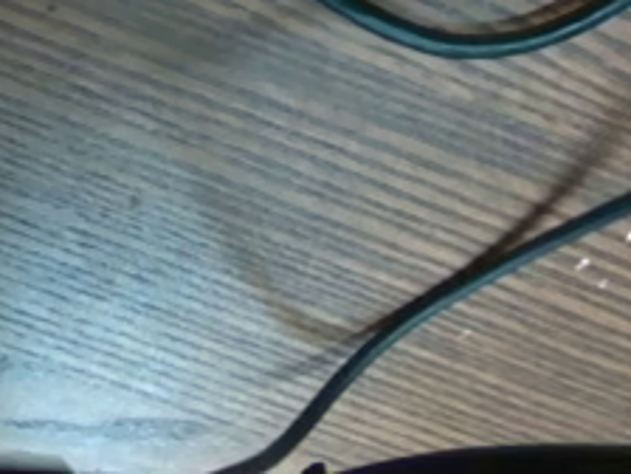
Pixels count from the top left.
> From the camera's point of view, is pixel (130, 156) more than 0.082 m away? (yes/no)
Yes
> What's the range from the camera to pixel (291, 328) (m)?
Pixel (291, 328) sits about 0.206 m away.
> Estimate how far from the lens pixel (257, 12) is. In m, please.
Roughly 0.171 m from the viewpoint.
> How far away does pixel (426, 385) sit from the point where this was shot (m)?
0.217 m, roughly.
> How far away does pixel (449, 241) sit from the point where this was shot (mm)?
It's roughly 199 mm from the lens.
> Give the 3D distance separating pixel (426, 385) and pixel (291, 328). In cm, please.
It's about 3.4 cm.
